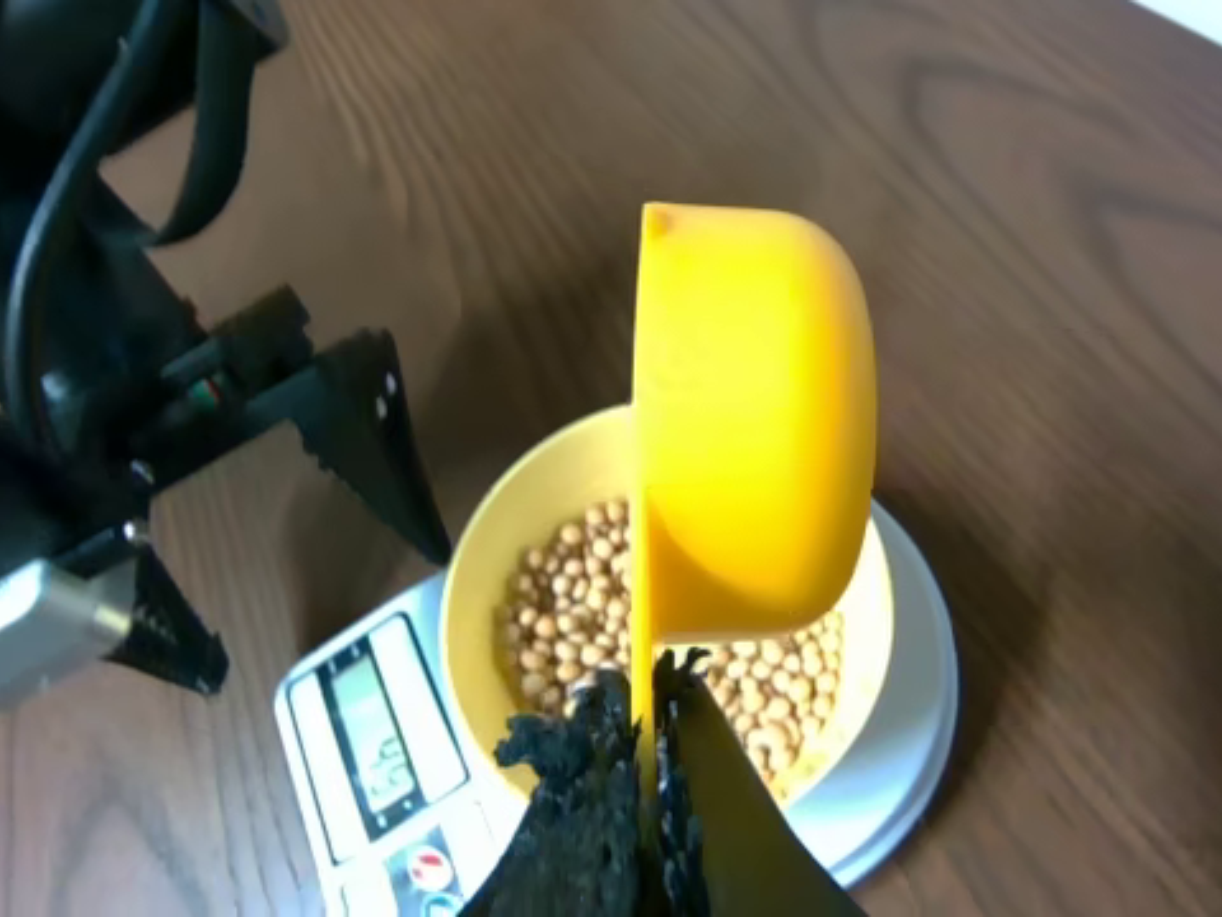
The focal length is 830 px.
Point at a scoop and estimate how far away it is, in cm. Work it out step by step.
Pixel: (754, 352)
Opposite edges: (753, 210), (753, 638)
Size in pixels = 638 - 210 = 428 px
Physical size ≈ 5.1 cm
Depth = focal length × physical size / size in pixels = 830 × 5.1 / 428 = 9.9 cm
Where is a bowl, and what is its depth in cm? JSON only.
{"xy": [571, 472], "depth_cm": 24.8}
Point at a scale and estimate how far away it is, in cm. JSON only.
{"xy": [413, 813], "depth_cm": 26.5}
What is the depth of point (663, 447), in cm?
9.4
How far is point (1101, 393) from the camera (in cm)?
30.2
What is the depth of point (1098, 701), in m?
0.255
